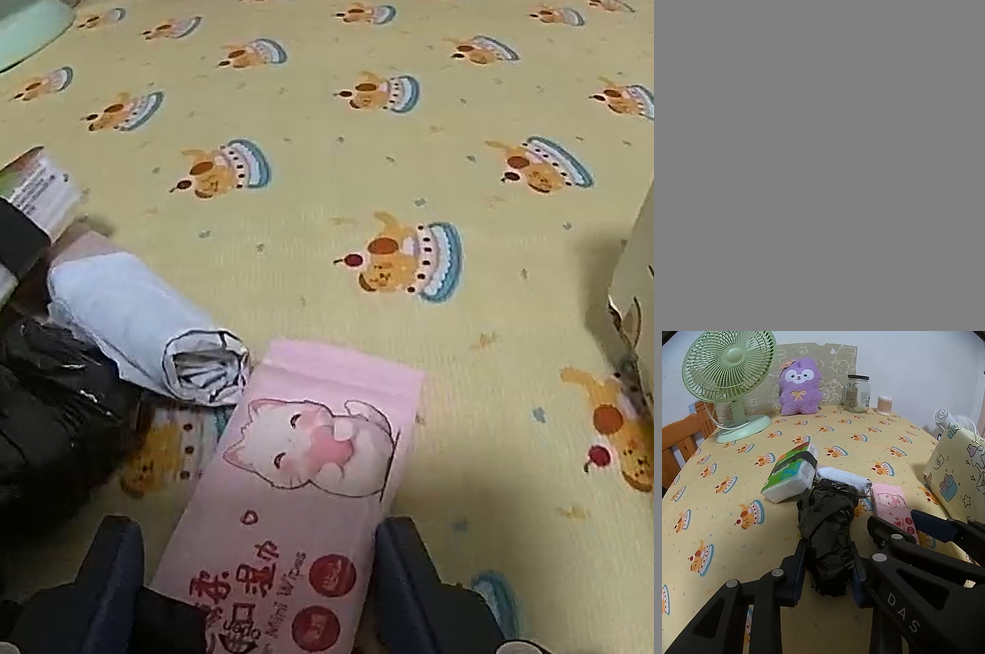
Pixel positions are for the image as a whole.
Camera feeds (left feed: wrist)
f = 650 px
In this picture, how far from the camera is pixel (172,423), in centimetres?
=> Close to 15.5 centimetres.
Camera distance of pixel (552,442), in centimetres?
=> Depth: 14.8 centimetres.
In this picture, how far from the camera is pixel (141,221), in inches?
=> Roughly 8.6 inches.
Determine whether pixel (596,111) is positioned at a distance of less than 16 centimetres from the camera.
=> no
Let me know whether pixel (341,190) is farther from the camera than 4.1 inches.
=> yes
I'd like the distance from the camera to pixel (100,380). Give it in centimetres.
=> I'd say 14.1 centimetres.
